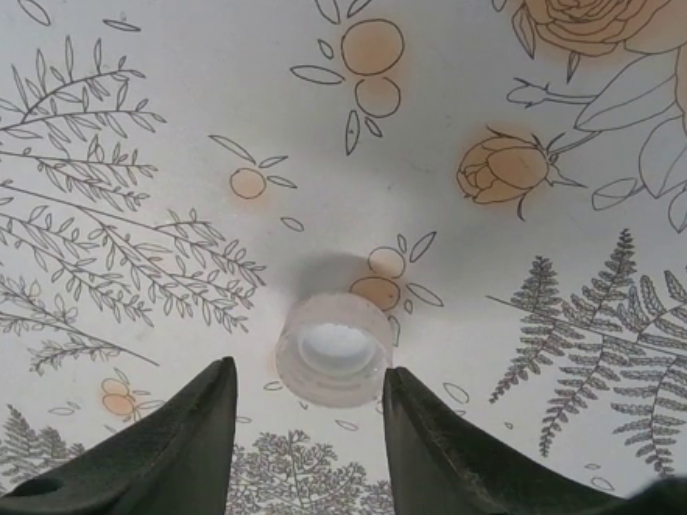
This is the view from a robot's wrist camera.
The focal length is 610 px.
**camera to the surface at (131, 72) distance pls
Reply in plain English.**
13.4 cm or so.

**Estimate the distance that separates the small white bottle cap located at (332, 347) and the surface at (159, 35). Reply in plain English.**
8.9 cm or so.

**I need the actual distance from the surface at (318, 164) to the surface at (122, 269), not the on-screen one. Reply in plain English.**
Approximately 6.3 cm.

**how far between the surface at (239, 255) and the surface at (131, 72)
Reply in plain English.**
Best guess: 5.0 cm.

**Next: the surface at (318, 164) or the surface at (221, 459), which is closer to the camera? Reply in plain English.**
The surface at (221, 459) is nearer the lens.

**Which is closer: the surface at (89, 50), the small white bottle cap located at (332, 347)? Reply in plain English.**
The surface at (89, 50).

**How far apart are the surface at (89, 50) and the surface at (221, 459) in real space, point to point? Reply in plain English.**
It comes to 9.2 cm.

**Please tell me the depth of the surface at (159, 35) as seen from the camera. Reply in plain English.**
Roughly 12.9 cm.

